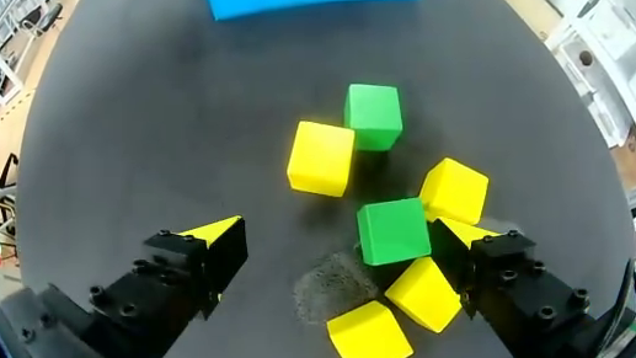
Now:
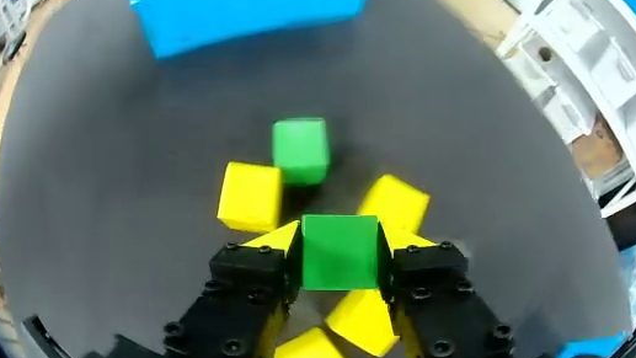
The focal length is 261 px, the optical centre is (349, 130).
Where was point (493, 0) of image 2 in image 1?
out of view
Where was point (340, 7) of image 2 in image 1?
out of view
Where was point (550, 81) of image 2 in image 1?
[589, 87]
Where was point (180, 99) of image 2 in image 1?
[240, 60]
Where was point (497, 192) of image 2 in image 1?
[547, 180]
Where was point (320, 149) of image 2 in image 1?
[396, 114]
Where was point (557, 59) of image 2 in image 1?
[597, 65]
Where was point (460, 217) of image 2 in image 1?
[514, 200]
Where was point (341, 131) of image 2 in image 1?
[410, 102]
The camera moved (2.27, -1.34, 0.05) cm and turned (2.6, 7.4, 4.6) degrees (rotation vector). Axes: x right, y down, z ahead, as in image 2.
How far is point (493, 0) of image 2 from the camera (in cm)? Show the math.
In image 1: out of view, so can't triangulate
Depth ≈ 211.8 cm
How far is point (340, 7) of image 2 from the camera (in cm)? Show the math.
In image 1: out of view, so can't triangulate
Depth ≈ 24.3 cm
